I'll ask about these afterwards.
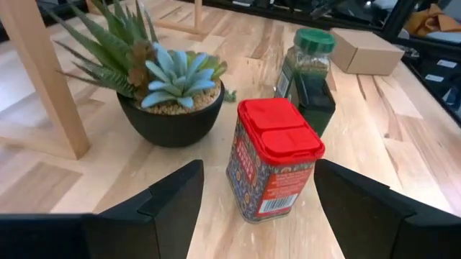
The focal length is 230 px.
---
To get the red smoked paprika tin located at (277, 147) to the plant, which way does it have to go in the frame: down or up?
Up.

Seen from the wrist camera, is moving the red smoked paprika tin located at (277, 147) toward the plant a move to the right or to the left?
Left.

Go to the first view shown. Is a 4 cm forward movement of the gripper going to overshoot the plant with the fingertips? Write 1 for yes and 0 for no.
0

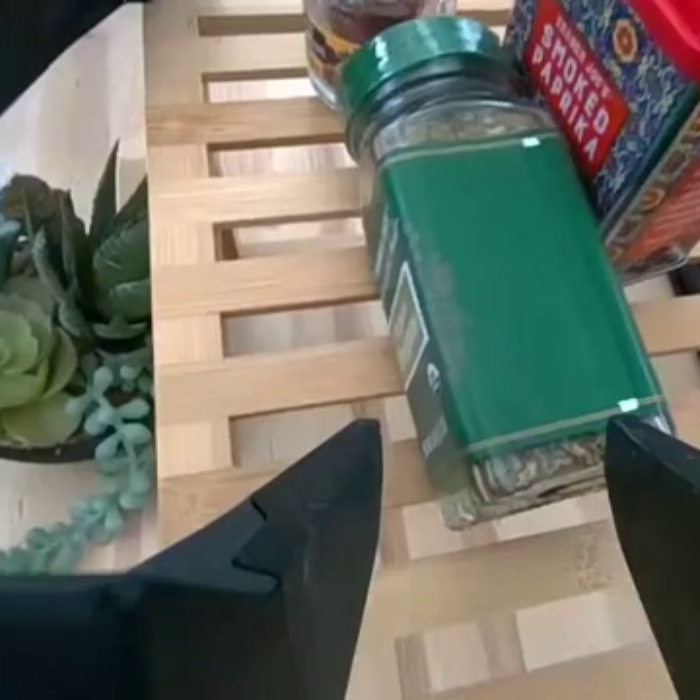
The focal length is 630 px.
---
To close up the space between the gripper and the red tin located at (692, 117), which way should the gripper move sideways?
Right.

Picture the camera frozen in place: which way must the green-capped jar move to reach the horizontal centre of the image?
Left.

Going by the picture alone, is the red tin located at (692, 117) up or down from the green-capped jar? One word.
Up.

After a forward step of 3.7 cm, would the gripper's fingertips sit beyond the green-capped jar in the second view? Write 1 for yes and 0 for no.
1

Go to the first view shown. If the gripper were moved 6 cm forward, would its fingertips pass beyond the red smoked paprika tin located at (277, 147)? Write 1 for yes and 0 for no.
1

